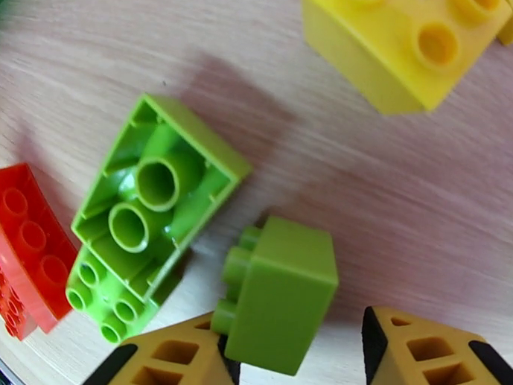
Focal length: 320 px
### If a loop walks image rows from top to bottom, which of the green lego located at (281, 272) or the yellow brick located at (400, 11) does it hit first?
the yellow brick

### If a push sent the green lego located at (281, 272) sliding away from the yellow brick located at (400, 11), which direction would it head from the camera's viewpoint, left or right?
left

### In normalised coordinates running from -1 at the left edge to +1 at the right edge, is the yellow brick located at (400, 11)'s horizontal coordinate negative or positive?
positive

